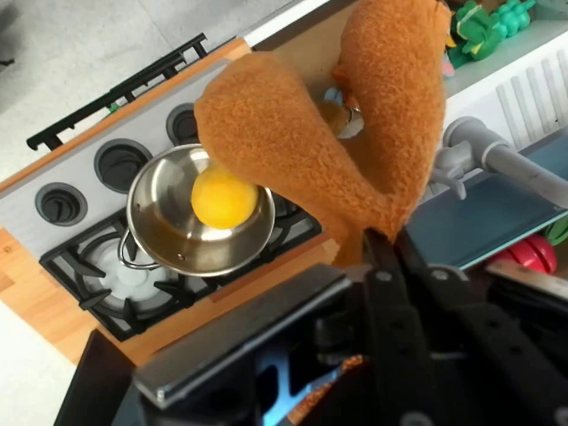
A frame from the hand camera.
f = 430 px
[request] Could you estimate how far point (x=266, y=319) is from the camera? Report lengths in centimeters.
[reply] 10.1 centimeters
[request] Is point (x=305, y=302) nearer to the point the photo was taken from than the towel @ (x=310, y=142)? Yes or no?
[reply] yes
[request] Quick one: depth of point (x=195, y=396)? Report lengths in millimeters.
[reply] 85 millimeters
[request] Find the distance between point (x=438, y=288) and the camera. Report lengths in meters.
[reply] 0.119 meters
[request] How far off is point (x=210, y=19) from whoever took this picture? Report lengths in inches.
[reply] 38.8 inches
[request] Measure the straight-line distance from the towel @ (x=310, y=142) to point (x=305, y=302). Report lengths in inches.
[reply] 2.9 inches
